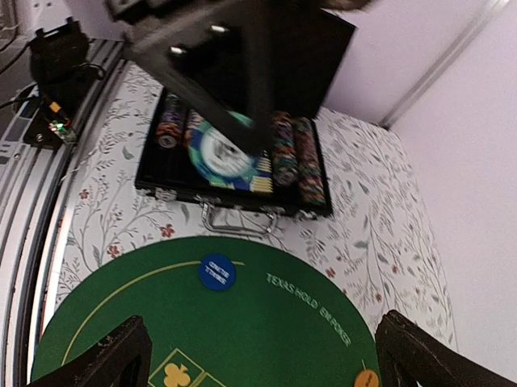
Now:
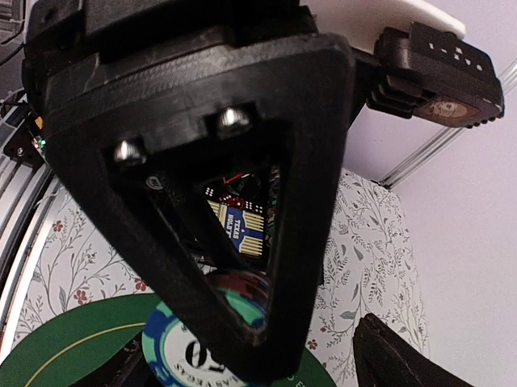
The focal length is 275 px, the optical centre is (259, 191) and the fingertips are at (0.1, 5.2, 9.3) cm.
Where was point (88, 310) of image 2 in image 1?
[121, 262]
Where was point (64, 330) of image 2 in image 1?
[101, 282]
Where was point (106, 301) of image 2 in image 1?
[136, 251]
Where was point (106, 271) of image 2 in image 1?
[133, 225]
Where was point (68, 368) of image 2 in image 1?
[109, 317]
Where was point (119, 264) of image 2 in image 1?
[145, 216]
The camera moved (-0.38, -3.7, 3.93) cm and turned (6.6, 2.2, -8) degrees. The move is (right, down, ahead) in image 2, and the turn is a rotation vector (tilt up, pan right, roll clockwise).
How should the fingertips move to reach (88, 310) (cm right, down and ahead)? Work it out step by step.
Match in image 1: (121, 262)
Lens distortion: too large to triangulate
Depth by eye ~ 24.4 cm
Right of the camera ~ -19.0 cm
Down from the camera ~ 13.2 cm
Offset = (right, down, depth) - fingertips = (-19.0, 13.2, 24.4) - (0.1, 5.2, 9.3) = (-19.1, 8.0, 15.1) cm
If I closed now, would that point be between the fingertips? no
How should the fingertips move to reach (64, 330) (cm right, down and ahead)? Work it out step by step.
Match in image 1: (101, 282)
Lens distortion: too large to triangulate
Depth by eye ~ 21.8 cm
Right of the camera ~ -21.1 cm
Down from the camera ~ 14.9 cm
Offset = (right, down, depth) - fingertips = (-21.1, 14.9, 21.8) - (0.1, 5.2, 9.3) = (-21.2, 9.7, 12.5) cm
If I closed now, would that point be between the fingertips? no
